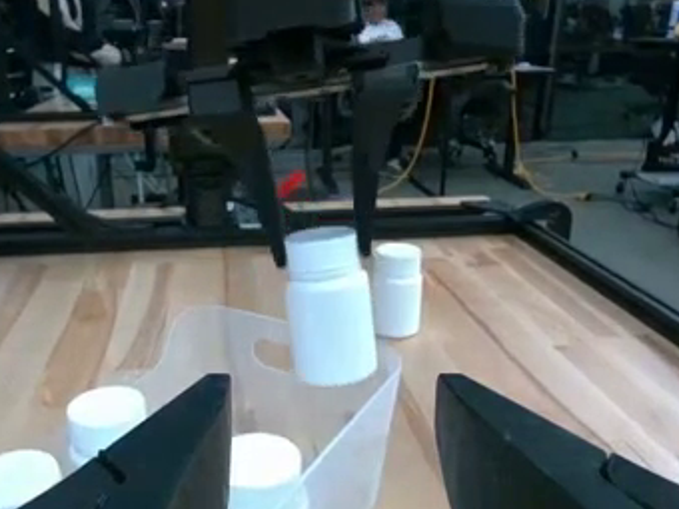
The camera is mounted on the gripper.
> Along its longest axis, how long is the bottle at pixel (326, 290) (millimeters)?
75 mm
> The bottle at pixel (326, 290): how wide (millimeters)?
38 mm
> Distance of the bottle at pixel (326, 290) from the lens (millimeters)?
294 mm
